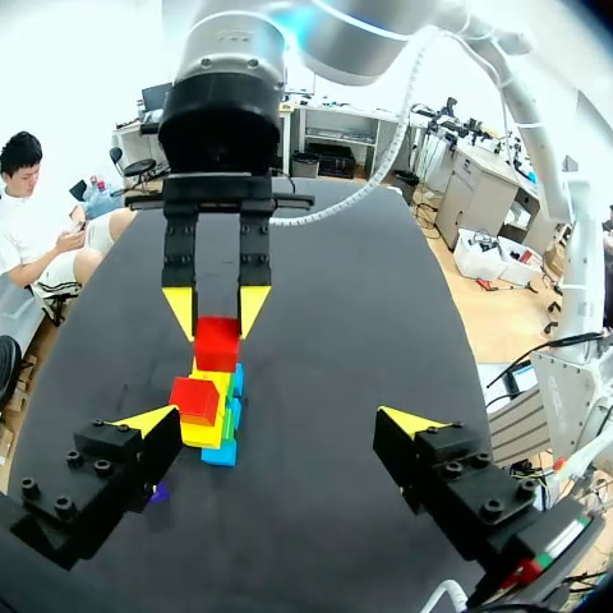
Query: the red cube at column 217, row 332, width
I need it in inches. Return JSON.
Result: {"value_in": 1.2}
